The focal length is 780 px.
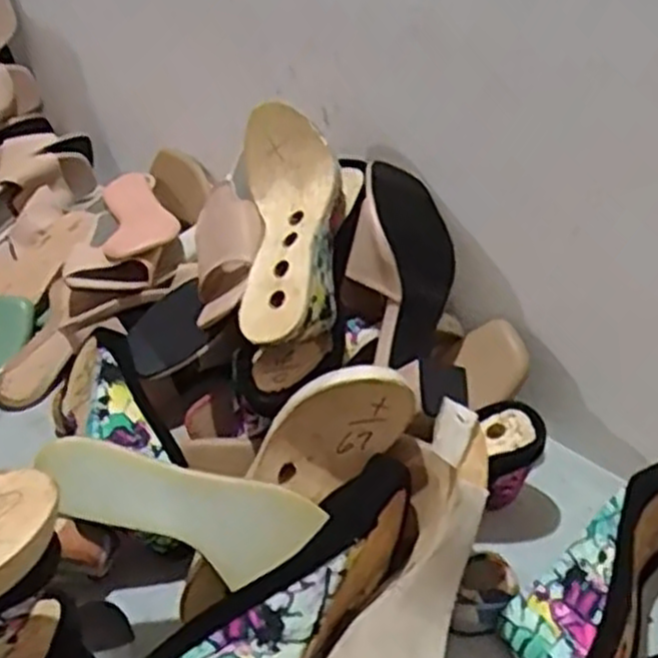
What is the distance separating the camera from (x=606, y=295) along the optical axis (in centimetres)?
70.2

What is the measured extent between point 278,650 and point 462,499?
15.1 centimetres

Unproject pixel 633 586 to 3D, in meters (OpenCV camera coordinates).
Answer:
(0.210, 0.178, 0.544)

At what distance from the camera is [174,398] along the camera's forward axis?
29.07 inches

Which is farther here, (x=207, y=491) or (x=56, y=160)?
(x=56, y=160)

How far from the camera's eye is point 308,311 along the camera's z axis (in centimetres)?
59.1

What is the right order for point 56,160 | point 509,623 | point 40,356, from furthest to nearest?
point 56,160 > point 40,356 > point 509,623

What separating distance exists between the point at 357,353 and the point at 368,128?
0.754ft

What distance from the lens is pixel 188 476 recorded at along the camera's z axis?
0.536 metres

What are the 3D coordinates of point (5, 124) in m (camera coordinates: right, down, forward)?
(-0.451, -0.285, 1.088)

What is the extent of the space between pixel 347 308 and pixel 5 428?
0.358 m

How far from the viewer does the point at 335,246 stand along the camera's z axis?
0.663 metres

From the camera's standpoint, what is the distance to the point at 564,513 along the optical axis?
651 millimetres

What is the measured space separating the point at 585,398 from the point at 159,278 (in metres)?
0.434

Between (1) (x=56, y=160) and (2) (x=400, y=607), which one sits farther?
(1) (x=56, y=160)

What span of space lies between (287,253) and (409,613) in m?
0.281

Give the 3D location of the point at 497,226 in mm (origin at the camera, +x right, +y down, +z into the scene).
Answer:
(153, -93, 715)

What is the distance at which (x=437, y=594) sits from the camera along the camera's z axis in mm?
511

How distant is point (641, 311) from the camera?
693 mm

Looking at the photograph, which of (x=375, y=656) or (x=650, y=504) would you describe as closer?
(x=375, y=656)

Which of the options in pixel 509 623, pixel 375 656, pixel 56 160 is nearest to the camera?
pixel 375 656

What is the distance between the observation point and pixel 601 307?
2.310 feet

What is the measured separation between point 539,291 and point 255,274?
10.54 inches
